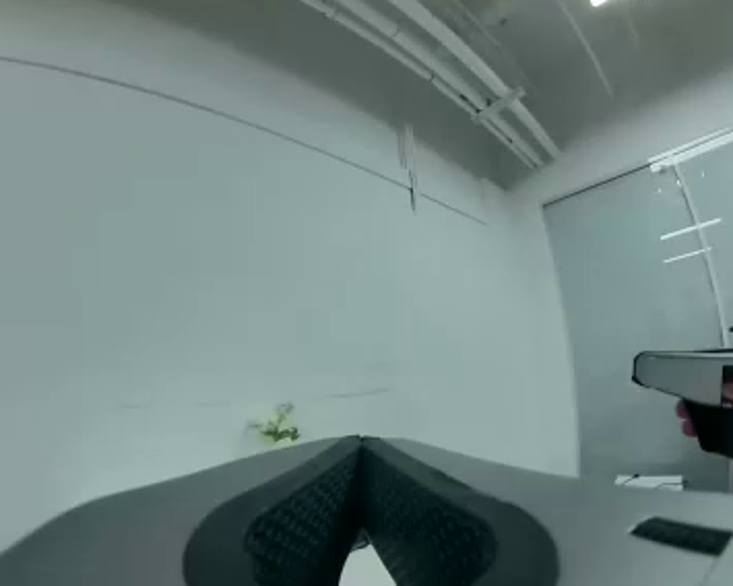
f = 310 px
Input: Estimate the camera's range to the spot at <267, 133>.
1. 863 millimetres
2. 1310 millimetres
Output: 2
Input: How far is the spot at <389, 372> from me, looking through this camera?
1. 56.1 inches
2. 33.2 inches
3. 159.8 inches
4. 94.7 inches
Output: 1
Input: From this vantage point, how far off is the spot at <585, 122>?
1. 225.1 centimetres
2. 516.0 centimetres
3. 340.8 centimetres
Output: 1
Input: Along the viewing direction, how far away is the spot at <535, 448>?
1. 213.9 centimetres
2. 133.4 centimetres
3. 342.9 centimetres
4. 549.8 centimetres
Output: 1
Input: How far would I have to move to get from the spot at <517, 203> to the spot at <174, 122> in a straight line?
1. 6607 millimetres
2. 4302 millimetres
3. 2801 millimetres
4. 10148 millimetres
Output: 3
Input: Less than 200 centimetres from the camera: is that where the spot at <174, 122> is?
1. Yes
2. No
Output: 1
